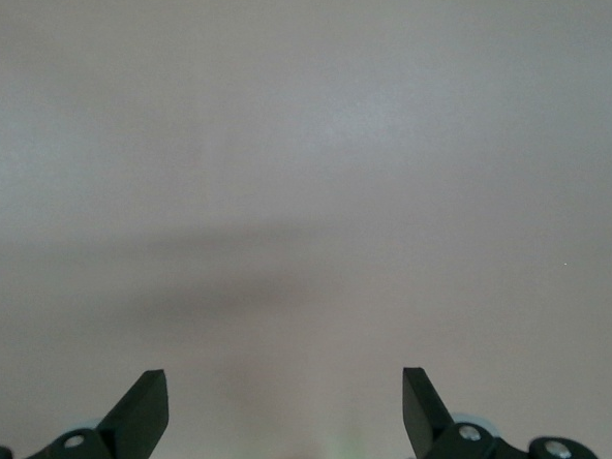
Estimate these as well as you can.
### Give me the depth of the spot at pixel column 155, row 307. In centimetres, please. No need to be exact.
63 centimetres from the camera.

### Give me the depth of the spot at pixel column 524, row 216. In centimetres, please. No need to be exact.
61 centimetres from the camera.

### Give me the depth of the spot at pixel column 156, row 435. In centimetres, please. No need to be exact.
14 centimetres from the camera.

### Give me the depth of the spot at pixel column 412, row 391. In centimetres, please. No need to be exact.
13 centimetres from the camera.

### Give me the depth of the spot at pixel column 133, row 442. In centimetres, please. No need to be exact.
12 centimetres from the camera.

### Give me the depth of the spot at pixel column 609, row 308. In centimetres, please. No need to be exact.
64 centimetres from the camera.

